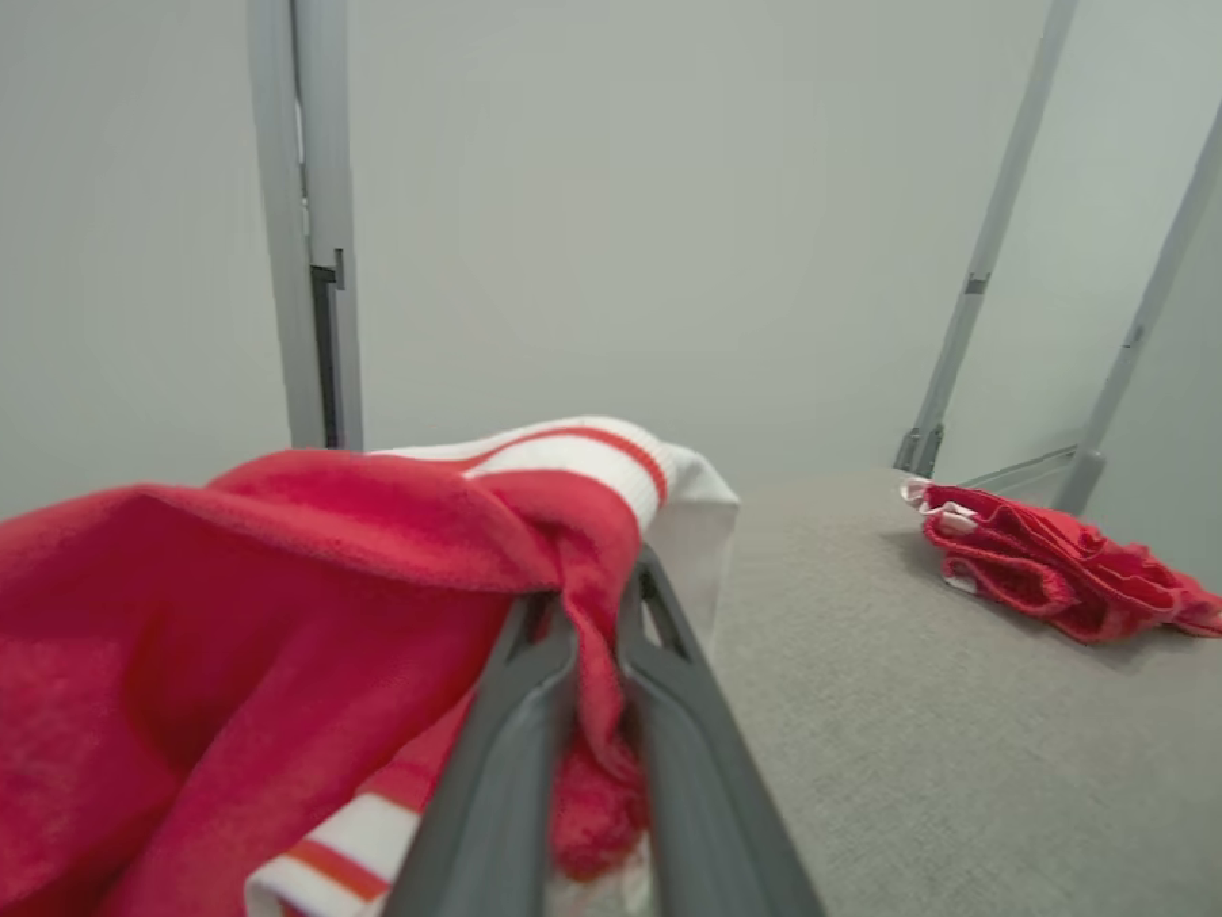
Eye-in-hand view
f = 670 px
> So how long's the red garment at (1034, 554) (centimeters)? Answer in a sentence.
The length of the red garment at (1034, 554) is about 20.4 cm.
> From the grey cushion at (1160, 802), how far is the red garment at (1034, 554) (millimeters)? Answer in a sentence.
From the grey cushion at (1160, 802) to the red garment at (1034, 554) it is 148 mm.
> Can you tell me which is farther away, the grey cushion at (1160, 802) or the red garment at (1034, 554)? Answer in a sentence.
Depth comparison of the grey cushion at (1160, 802) and the red garment at (1034, 554): the farther is the red garment.
